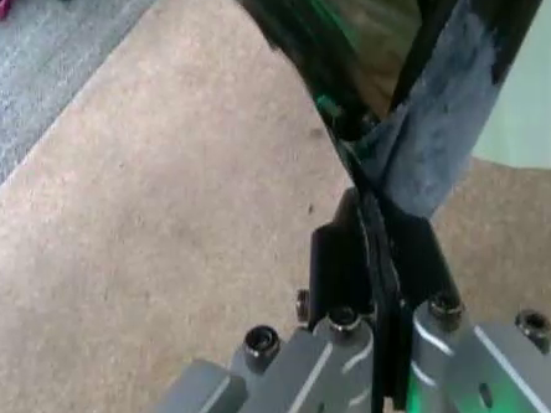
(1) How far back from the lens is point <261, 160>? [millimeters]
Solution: Its depth is about 533 mm.
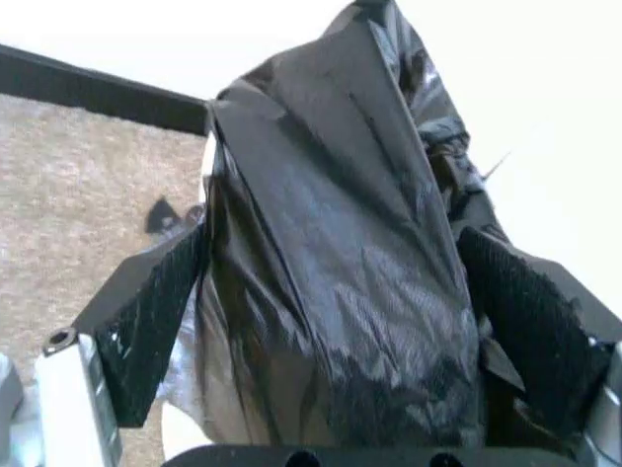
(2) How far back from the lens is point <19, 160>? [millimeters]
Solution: Its depth is about 367 mm.
